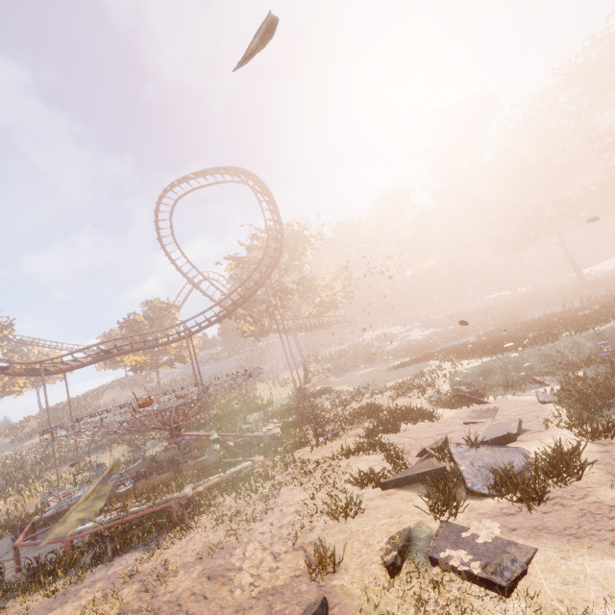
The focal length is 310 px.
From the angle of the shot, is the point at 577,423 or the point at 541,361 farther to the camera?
the point at 541,361

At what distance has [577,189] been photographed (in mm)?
54688

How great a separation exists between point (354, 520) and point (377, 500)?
915mm

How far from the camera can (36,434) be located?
4803cm

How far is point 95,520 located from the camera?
9.86 m

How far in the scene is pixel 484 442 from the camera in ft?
28.8

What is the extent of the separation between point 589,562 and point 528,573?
32.0 inches

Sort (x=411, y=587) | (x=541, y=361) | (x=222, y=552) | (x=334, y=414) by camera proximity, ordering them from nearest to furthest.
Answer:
(x=411, y=587), (x=222, y=552), (x=541, y=361), (x=334, y=414)

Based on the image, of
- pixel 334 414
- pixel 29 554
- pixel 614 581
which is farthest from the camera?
pixel 334 414

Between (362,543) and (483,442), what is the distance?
15.6 feet

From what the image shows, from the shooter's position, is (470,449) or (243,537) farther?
(470,449)

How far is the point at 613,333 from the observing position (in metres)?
15.1

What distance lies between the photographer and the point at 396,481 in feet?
25.6

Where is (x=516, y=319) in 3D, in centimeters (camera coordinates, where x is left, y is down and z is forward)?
(-2409, 138, 3544)

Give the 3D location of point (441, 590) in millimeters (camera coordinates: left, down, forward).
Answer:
(-1992, 4206, 4570)

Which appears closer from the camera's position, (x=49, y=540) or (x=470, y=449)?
(x=49, y=540)

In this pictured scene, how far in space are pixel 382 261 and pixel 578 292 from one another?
30.7 metres

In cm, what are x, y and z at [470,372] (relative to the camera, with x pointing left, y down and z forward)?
(-772, 308, 1458)

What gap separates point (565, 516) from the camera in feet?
17.2

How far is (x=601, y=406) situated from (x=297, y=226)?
124 ft

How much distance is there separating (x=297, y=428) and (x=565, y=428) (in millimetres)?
12317

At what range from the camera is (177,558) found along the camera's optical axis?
723cm

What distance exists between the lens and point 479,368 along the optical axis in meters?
16.2
